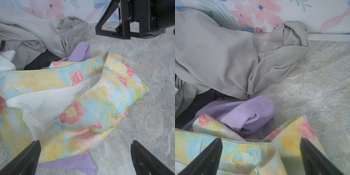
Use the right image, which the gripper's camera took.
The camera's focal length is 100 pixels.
The gripper should point straight at the grey cloth near (207, 57). How far must it move in each in-plane direction?
Answer:
left by 10.4 cm, up by 4.9 cm
Check: the lilac cloth near (246, 112) lies to the left of the end effector?
Answer:
yep
From the fingertips, how far forward (along the gripper axis) is the lilac cloth near (246, 112)?
Answer:
approximately 6.3 cm
How far should I advance the hand so its fingertips are level with the grey cloth near (207, 57)?
Answer:
approximately 13.7 cm
